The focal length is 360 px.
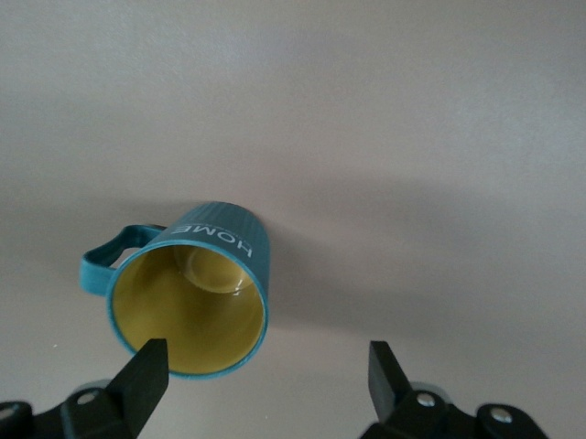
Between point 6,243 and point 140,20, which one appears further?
point 6,243

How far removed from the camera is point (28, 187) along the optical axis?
259mm

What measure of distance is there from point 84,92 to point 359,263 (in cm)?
23.5

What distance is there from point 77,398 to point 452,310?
0.908 feet

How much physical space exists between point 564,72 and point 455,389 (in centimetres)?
27.1

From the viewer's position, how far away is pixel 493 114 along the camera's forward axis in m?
0.253

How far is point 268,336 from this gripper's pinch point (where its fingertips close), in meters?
0.141

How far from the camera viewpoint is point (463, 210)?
27.2cm

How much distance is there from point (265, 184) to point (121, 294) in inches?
4.79

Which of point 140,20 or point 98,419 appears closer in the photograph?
point 98,419

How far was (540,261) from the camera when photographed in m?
0.286

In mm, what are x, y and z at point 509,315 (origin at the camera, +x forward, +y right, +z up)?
(300, 183, -80)

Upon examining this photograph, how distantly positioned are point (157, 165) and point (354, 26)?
16.8cm

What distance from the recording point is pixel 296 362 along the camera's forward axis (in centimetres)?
30.7

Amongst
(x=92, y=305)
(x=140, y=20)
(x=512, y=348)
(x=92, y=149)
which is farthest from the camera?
(x=512, y=348)

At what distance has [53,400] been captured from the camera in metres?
0.313

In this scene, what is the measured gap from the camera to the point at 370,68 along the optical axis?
24.2 cm

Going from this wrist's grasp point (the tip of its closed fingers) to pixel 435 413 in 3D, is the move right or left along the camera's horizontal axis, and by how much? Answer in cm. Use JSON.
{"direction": "right", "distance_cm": 5.0}

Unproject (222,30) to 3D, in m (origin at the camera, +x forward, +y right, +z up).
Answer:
(0.233, -0.048, 0.126)

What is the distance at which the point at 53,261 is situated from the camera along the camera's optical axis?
0.275 m

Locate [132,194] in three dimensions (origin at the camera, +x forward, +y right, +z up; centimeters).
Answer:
(26.2, -12.1, 2.0)

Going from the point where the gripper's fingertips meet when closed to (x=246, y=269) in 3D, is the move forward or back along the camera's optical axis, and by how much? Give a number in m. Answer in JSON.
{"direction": "forward", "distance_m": 0.019}

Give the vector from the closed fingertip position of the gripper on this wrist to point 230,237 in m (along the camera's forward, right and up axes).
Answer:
(0.036, -0.026, 0.050)

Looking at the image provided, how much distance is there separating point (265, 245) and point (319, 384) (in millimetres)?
150

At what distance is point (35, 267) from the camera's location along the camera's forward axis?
10.89 inches

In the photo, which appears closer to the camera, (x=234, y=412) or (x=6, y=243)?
(x=6, y=243)

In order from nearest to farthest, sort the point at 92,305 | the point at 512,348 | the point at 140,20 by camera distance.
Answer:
1. the point at 140,20
2. the point at 92,305
3. the point at 512,348
